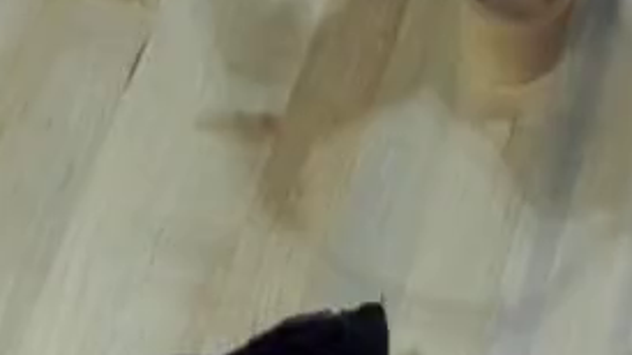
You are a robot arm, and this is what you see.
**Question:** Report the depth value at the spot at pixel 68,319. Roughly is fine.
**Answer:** That's 44 centimeters.

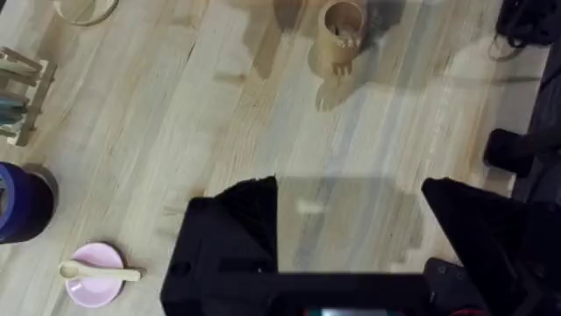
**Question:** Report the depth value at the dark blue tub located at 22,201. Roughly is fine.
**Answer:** That's 38 centimeters.

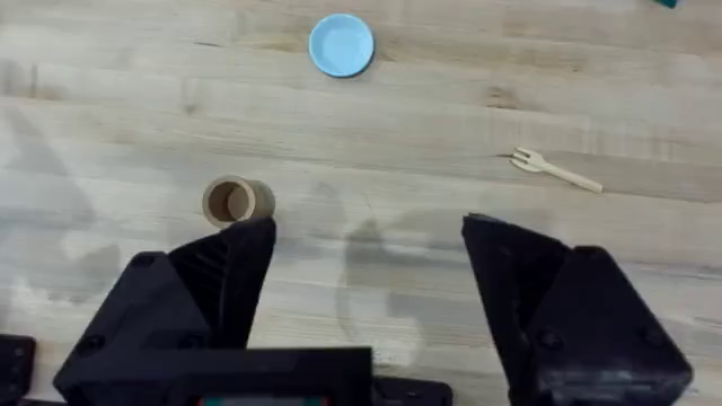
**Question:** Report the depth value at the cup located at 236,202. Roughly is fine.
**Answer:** That's 48 centimeters.

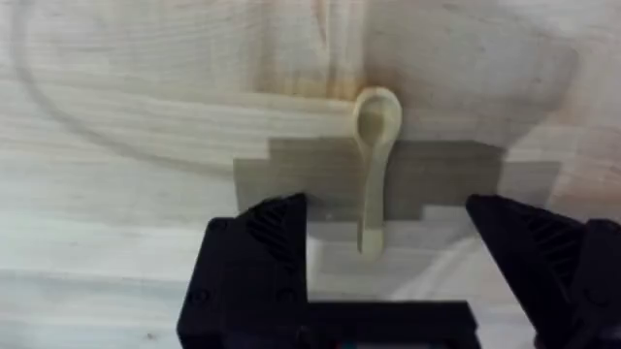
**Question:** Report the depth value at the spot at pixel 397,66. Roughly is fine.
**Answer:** That's 17 centimeters.

